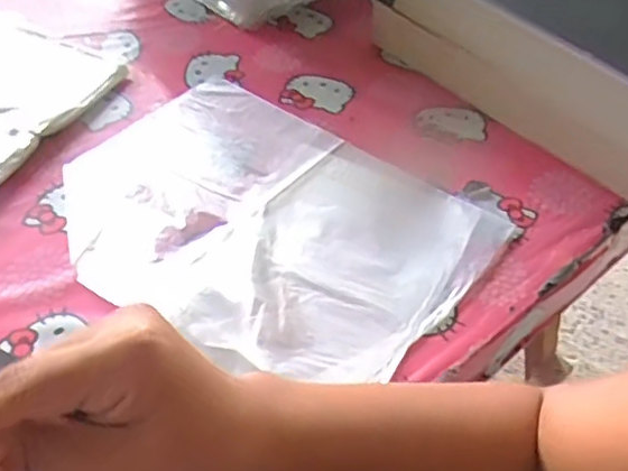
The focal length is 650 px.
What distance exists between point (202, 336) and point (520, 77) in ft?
1.443

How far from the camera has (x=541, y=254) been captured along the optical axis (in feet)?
2.024

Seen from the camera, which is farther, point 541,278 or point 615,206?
point 615,206

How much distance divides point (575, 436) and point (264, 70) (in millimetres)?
614

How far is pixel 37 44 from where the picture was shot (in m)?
0.788

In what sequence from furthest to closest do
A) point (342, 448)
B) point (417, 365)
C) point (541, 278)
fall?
1. point (541, 278)
2. point (417, 365)
3. point (342, 448)

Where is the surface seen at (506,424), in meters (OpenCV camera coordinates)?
(0.098, 0.097, 0.338)

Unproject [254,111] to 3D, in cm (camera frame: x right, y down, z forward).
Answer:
(-7.1, -14.6, 76.5)

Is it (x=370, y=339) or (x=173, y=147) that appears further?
(x=173, y=147)

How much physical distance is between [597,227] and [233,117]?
402 millimetres

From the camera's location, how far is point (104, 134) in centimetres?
71.5

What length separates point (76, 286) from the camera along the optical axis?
1.844 ft

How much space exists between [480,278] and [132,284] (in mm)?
311

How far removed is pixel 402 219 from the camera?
643 mm

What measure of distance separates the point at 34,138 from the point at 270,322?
337 mm

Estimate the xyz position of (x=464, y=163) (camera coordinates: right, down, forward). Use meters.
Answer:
(0.171, -0.082, 0.750)

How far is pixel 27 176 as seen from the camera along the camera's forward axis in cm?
65.1

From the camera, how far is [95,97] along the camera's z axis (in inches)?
29.06

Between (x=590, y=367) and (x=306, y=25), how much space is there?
3.718 feet

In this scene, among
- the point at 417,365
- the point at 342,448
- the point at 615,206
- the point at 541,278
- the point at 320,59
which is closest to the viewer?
the point at 342,448

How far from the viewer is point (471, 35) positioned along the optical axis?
27.22 inches

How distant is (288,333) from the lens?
53.6 cm
